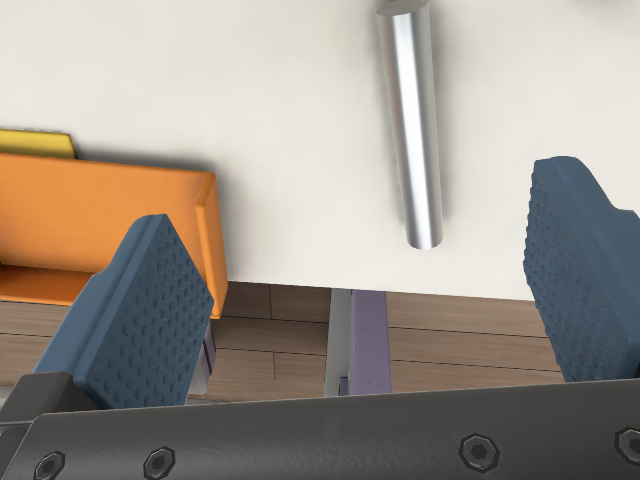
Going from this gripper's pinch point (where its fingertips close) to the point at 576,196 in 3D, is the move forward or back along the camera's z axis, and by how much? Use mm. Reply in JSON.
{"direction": "back", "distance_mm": 35}

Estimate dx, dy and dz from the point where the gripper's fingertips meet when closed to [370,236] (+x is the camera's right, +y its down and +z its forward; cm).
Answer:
(2.1, -0.2, 13.9)

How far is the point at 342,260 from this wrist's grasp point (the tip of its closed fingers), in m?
0.154

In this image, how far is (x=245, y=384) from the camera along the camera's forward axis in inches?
69.43

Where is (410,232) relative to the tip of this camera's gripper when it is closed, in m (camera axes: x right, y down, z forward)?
(0.039, -0.004, 0.114)

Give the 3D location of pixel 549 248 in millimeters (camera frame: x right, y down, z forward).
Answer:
(52, 2, 104)

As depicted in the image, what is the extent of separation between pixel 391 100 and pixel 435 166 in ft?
0.130

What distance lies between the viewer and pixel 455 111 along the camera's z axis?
0.216m

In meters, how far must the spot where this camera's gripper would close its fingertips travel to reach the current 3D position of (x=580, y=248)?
0.060

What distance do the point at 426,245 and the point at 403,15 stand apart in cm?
11.7

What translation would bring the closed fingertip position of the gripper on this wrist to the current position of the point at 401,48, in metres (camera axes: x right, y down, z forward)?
(0.023, -0.074, 0.048)

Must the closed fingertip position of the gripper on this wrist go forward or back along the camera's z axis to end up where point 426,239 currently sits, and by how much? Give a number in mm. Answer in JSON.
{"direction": "forward", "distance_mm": 112}

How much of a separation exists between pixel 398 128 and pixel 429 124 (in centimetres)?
1.3

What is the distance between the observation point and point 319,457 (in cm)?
6.1

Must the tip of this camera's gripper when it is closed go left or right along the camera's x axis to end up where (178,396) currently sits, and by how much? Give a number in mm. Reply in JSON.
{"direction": "left", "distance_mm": 45}

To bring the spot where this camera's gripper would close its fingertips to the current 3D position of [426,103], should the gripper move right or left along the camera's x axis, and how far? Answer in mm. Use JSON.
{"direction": "right", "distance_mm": 37}

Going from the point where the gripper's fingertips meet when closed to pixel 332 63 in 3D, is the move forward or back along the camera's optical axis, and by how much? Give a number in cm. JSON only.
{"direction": "forward", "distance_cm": 7.3}

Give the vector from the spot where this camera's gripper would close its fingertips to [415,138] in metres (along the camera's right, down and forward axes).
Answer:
(0.034, -0.045, 0.073)

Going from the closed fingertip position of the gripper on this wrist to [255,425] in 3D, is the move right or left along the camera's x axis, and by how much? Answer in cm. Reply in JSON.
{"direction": "left", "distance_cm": 1.7}

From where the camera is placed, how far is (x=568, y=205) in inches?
3.78
